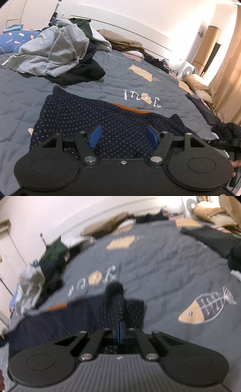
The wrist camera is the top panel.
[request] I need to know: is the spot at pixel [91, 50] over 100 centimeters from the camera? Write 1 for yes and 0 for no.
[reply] 0
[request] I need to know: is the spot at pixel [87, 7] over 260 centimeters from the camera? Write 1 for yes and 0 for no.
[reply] 0
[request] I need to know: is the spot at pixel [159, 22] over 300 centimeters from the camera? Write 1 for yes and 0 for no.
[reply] 0
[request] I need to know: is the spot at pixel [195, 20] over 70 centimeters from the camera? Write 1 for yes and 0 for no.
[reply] 1
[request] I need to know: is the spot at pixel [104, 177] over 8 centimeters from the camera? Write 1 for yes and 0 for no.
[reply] 0
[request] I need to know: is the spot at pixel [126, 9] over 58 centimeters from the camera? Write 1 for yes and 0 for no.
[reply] 1
